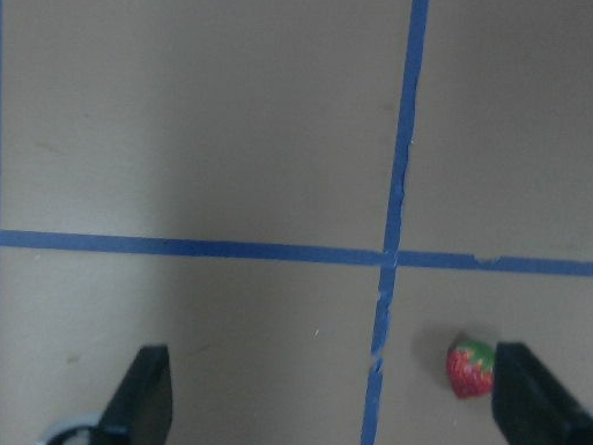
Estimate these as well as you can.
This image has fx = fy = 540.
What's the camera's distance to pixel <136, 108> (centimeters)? Approximately 31cm.
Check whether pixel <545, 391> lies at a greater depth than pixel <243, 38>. No.
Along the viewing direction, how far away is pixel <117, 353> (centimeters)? Approximately 33cm.
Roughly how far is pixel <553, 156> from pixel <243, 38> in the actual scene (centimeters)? Approximately 20cm.
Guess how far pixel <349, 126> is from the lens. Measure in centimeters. Approximately 32cm.
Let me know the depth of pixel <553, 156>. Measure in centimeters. Approximately 33cm.
